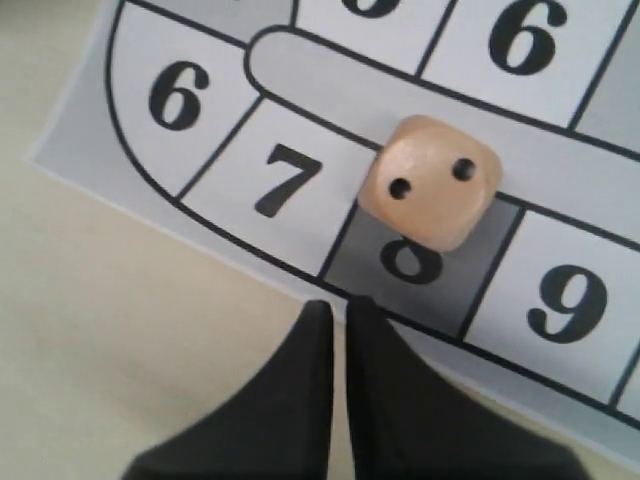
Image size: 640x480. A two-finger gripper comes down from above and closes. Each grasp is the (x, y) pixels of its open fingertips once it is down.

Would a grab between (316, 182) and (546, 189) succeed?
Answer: Yes

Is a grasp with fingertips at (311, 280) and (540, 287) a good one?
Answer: No

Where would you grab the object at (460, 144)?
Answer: [[348, 144], [510, 233]]

